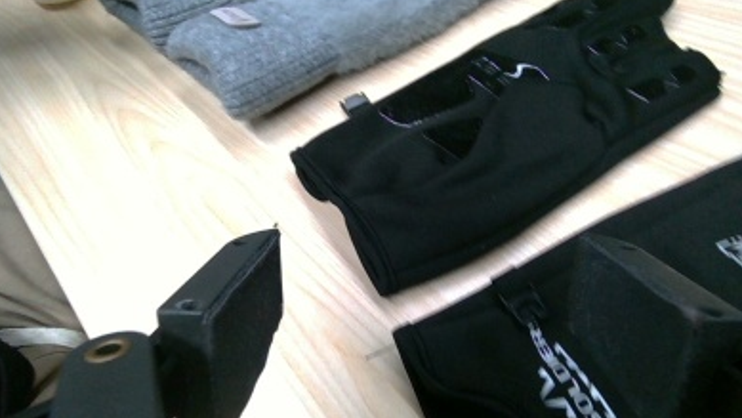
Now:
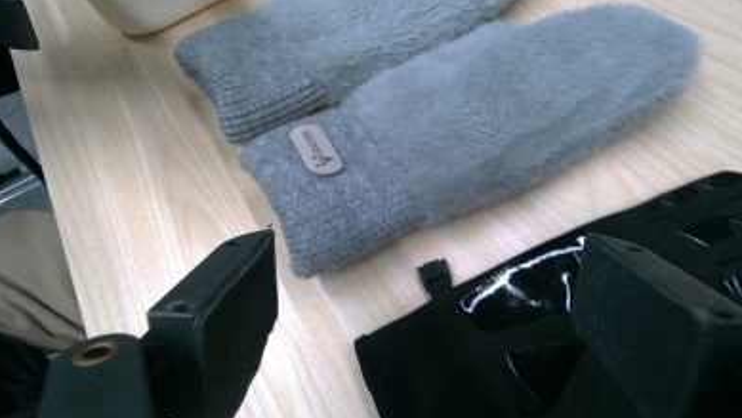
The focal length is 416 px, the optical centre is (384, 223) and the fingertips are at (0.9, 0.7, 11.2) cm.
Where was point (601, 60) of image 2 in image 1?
out of view
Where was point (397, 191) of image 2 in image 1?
[310, 33]
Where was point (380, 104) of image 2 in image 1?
out of view
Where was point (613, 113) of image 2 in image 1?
out of view
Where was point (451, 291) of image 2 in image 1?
[368, 105]
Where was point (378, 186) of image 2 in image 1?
[292, 30]
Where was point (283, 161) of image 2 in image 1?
[204, 23]
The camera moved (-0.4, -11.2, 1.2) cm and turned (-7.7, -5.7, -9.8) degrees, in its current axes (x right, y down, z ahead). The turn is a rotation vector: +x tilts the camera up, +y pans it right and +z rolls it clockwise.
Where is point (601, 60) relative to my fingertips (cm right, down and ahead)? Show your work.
Same point in image 1: out of view, so can't triangulate
Estimated depth: about 19.8 cm
Right of the camera = (x - centre x) * depth / focal length = (601 - 384) * 19.8 / 416 = 10.3 cm
Down from the camera = (y - centre y) * depth / focal length = (60 - 223) * 19.8 / 416 = -7.8 cm
From the fingertips = (right, down, depth) - fingertips = (10.3, -7.8, 19.8) - (0.9, 0.7, 11.2) = (9.4, -8.5, 8.6) cm
Between the fingers? no
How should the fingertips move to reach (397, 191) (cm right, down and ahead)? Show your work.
Same point in image 1: (310, 33)
Lens distortion: small
Without the rotation = (310, 33) rotated by (7.7, 5.7, 9.8) degrees = (388, -44)
Disparity in y = -44 - 191 = -235 px
Pixels from centre = -44 - 223 = -267 px
Depth = (focal length * move down - pixels from centre * move ahead) / disparity = (416 * (-11.2) - (-267) * 1.2) / (-235) = (-4659.2 - (-320.4)) / (-235) = -4338.8 / (-235) = 18.5 cm
Right of the camera = (x - centre x) * depth / focal length = (397 - 384) * 18.5 / 416 = 0.6 cm
Down from the camera = (y - centre y) * depth / focal length = (191 - 223) * 18.5 / 416 = -1.4 cm
From the fingertips = (right, down, depth) - fingertips = (0.6, -1.4, 18.5) - (0.9, 0.7, 11.2) = (-0.3, -2.1, 7.3) cm
Between the fingers? no
